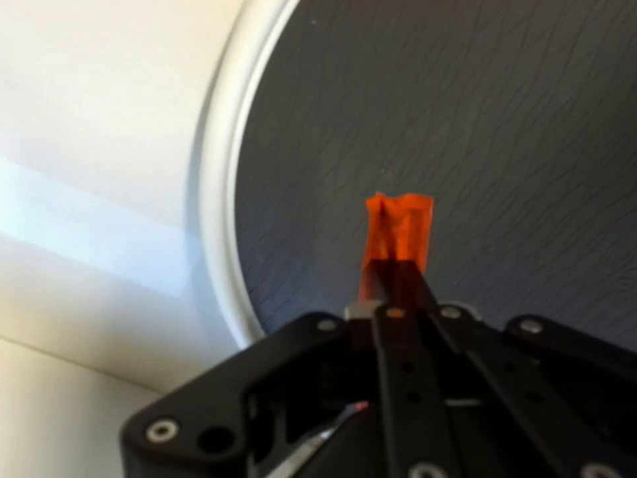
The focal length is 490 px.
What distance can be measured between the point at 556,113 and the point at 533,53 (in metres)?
0.03

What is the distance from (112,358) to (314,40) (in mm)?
283

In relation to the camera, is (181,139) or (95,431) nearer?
(181,139)

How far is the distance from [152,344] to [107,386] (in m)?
0.06

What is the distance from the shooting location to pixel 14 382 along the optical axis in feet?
1.16

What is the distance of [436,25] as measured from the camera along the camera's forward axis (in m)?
0.20

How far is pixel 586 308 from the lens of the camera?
0.27 metres

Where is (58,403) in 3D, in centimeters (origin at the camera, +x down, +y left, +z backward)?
(12.2, 19.3, -35.4)

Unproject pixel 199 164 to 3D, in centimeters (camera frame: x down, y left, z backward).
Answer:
(-4.0, 6.4, -26.1)

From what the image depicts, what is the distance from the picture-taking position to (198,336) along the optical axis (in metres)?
0.34

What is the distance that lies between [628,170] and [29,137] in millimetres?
303

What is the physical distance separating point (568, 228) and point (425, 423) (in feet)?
0.64

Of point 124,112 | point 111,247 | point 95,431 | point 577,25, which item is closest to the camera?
point 577,25

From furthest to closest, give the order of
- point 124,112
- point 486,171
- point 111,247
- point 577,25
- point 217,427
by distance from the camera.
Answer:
point 111,247 > point 124,112 > point 486,171 > point 577,25 > point 217,427

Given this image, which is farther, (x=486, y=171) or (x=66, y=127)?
(x=66, y=127)

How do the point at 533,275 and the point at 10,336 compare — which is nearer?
the point at 533,275

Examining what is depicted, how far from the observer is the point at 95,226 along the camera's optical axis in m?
0.29

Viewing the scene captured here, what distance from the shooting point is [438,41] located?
7.87 inches

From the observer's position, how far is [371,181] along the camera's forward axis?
0.24 meters

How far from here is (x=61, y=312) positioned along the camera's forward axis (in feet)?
1.12

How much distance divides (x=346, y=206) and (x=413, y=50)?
80mm

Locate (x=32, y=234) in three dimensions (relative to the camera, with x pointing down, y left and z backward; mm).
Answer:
(-3, 181, -304)

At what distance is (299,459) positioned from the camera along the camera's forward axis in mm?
112
